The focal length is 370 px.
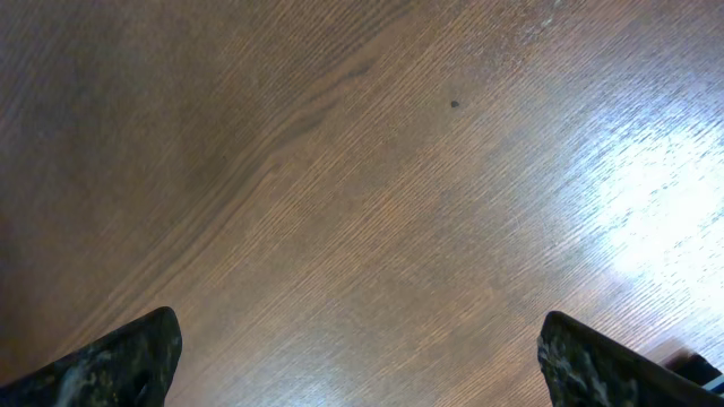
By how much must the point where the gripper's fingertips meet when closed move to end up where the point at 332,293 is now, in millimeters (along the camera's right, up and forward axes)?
(-21, -38, 198)

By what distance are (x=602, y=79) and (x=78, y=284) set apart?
43.8cm

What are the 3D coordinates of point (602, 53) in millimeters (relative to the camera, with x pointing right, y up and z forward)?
(156, 95, 233)

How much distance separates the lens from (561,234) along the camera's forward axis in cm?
26.2

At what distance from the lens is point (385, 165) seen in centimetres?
26.5

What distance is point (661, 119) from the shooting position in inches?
9.37

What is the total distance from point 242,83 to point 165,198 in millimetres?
111

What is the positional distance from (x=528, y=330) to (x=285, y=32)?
28.4 centimetres

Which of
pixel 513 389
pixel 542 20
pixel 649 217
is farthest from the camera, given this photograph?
pixel 513 389

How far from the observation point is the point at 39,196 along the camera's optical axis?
30.1cm

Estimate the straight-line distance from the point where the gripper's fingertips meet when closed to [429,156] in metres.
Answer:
0.185

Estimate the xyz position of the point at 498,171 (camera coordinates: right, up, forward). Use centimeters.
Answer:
(9.8, 2.2, 25.7)

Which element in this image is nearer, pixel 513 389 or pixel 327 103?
pixel 327 103

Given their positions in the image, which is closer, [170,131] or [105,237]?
[170,131]

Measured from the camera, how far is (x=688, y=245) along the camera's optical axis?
0.837ft

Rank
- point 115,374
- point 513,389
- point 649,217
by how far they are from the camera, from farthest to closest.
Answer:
point 513,389
point 649,217
point 115,374

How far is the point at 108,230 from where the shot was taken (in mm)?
302

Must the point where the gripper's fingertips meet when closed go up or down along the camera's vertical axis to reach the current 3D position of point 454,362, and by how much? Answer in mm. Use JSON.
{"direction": "down", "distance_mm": 95}

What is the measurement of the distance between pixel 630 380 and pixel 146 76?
31.5cm

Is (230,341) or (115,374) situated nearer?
(115,374)

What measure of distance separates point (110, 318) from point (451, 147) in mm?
325

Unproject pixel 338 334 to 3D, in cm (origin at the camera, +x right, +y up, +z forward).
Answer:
(-1.6, -10.8, 30.0)

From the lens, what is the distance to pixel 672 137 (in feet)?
0.787

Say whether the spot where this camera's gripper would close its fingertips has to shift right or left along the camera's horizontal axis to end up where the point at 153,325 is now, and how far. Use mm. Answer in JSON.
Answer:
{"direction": "left", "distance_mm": 47}

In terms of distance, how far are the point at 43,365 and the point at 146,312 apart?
12.9cm

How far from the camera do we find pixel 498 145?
0.830 feet

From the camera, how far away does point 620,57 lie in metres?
0.232
